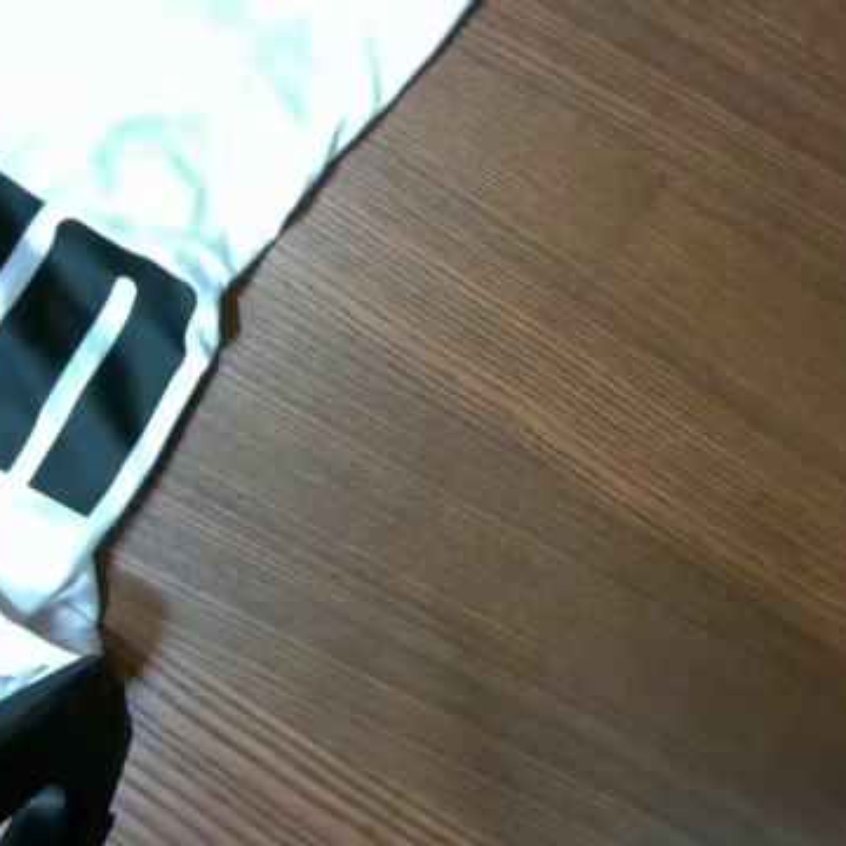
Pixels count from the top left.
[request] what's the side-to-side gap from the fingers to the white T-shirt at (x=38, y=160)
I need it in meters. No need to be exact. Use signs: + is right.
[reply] -0.14
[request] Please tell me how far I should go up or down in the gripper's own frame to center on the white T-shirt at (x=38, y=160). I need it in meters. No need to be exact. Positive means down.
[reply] -0.04
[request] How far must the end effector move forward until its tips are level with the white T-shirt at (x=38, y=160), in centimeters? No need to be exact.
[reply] 17
